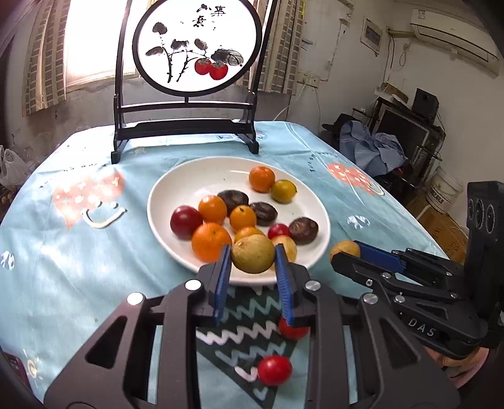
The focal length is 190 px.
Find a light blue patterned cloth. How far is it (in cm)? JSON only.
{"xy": [114, 260], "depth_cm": 18.1}
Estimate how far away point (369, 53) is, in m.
1.015
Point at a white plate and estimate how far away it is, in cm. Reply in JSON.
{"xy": [193, 179], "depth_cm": 31.6}
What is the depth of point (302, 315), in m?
0.065
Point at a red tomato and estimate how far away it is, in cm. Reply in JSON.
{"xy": [186, 219], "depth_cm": 20.9}
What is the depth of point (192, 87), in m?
0.383
